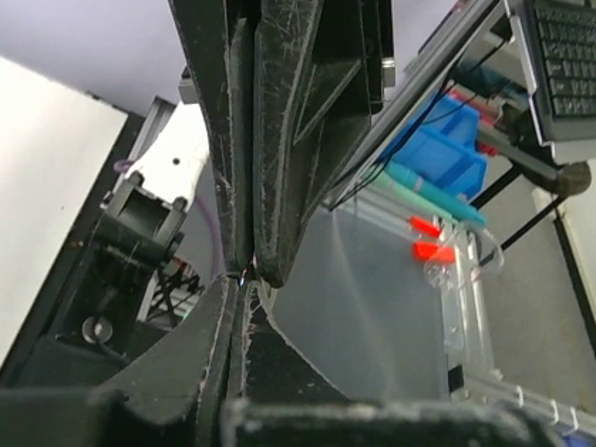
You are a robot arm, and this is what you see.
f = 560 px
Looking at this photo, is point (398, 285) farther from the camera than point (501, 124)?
no

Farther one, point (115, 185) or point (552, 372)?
point (552, 372)

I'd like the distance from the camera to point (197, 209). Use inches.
28.8 inches

